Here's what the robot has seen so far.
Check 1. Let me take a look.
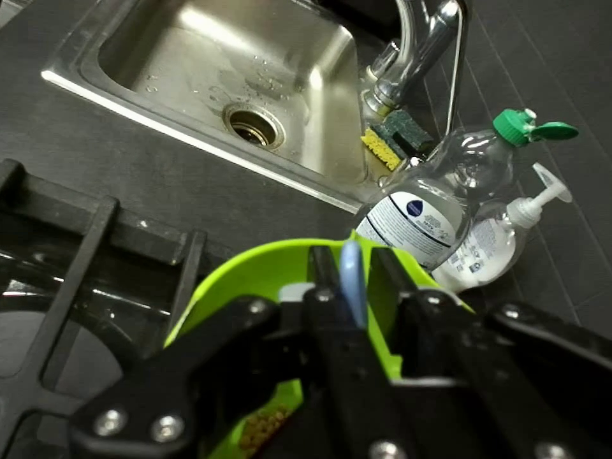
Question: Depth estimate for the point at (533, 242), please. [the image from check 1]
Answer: 55.5 centimeters

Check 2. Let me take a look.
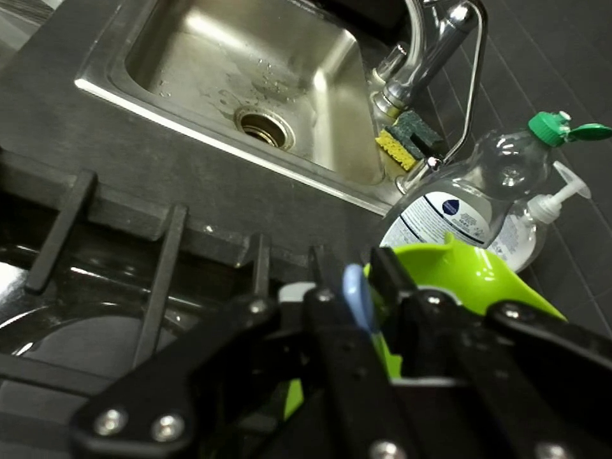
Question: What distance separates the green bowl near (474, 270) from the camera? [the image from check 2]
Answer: 24.2 centimeters

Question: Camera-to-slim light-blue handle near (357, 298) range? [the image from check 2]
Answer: 13.6 centimeters

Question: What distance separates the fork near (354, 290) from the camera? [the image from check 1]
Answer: 14.0 centimeters

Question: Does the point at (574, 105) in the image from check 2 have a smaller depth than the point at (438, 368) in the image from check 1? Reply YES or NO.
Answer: NO

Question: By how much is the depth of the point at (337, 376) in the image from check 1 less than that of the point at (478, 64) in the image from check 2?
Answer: 44.8 centimeters

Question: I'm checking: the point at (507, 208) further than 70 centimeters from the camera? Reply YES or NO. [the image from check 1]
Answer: NO

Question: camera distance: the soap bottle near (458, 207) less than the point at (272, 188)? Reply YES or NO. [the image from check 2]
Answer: YES

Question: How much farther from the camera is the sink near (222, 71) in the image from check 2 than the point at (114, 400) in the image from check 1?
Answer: 76.1 centimeters

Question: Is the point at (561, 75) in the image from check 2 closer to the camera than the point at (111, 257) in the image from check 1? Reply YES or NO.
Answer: NO

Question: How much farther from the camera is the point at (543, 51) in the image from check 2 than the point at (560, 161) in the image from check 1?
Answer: 13.0 centimeters

